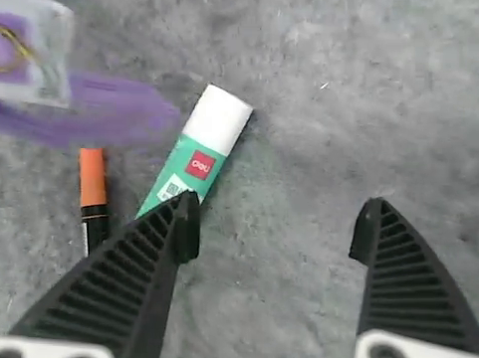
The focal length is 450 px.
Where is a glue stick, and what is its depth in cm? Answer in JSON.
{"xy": [218, 119], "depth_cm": 17.1}
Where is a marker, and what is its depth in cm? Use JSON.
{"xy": [92, 157], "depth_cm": 19.5}
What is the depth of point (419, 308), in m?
0.086
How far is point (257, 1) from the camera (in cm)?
19.6
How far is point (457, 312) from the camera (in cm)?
8.4
